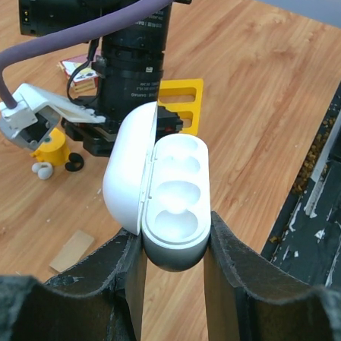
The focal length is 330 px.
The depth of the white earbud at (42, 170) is 17 inches.
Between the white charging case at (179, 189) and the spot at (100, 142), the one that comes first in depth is the white charging case at (179, 189).
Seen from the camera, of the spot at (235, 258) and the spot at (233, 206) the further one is the spot at (233, 206).
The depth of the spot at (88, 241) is 15 inches.
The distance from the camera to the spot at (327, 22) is 28 inches.
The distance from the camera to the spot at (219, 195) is 17 inches.
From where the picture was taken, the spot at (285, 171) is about 18 inches away.
